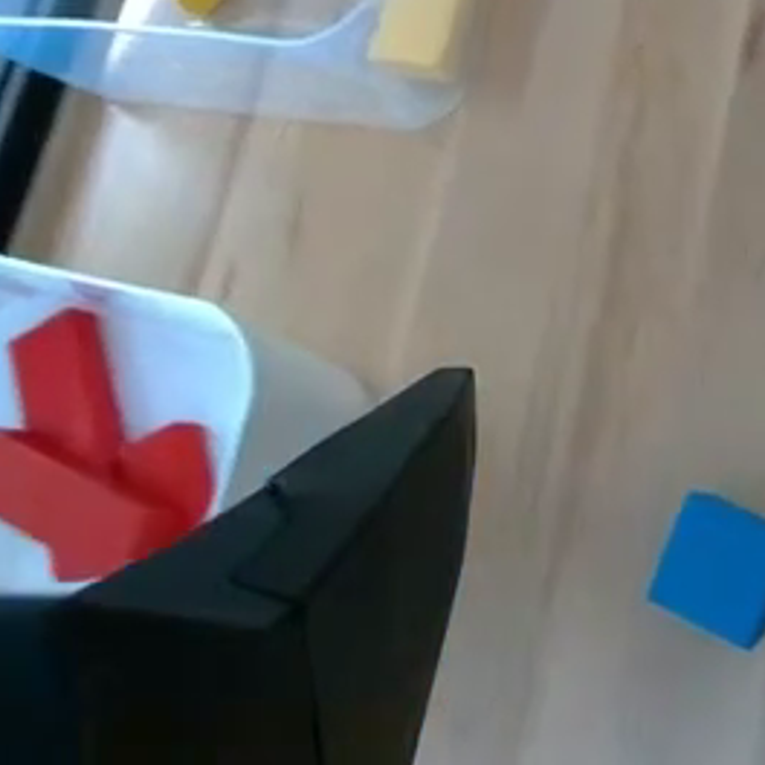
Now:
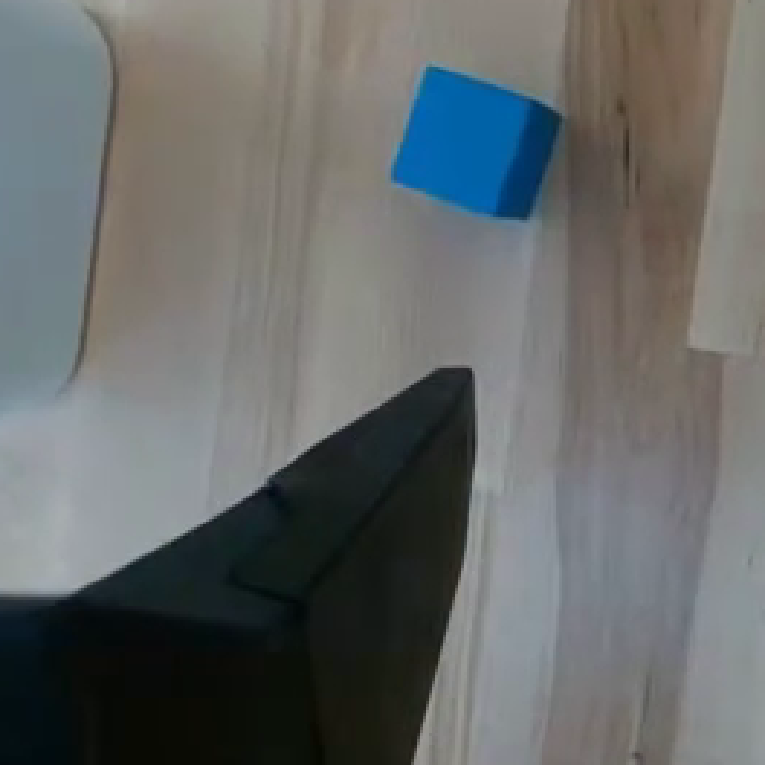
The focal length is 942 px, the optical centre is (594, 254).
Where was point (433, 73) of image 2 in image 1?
[695, 498]
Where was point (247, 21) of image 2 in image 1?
[506, 406]
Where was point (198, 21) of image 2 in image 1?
hidden
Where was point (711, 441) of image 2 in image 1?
out of view
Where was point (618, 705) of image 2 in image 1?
out of view
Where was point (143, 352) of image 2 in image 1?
hidden
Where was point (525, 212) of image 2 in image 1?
out of view
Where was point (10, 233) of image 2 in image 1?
hidden
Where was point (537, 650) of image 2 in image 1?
out of view
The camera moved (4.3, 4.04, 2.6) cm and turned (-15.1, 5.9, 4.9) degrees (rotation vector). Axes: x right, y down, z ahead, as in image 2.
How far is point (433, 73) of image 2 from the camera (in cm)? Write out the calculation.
In image 1: (695, 498)
Lens distortion: small
Without the rotation = (695, 498) rotated by (15.1, -5.9, -4.9) degrees = (605, 239)
Parallax in x = 605 - 433 = 172 px
Pixels from centre = 605 - 594 = 11 px
Depth = (focal length · move right - pixels from centre · move ahead) / parallax = (942 · 4.3 - 11 · 2.6) / 172 = (4050.6 - 28.6) / 172 = 4022 / 172 = 23.4 cm
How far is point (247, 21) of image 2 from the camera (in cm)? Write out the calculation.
In image 1: (506, 406)
Lens distortion: small
Without the rotation = (506, 406) rotated by (15.1, -5.9, -4.9) degrees = (410, 168)
Parallax in x = 410 - 247 = 163 px
Pixels from centre = 410 - 594 = -184 px
Depth = (focal length · move right - pixels from centre · move ahead) / parallax = (942 · 4.3 - (-184) · 2.6) / 163 = (4050.6 - (-478.4)) / 163 = 4529 / 163 = 27.8 cm
